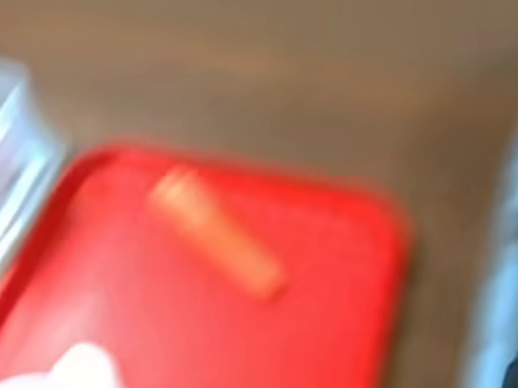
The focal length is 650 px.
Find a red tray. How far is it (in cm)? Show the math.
Pixel: (249, 369)
Opposite edges: (0, 284), (381, 369)
Size in the image = √((381 − 0)² + (369 − 284)²) = 390 px
True size ≈ 30.3 cm
Distance = focal length × true size ÷ size in the image = 650 × 30.3 ÷ 390 = 50.5 cm
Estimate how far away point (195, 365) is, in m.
0.472
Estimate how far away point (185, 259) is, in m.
0.526
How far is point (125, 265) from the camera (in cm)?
53.4
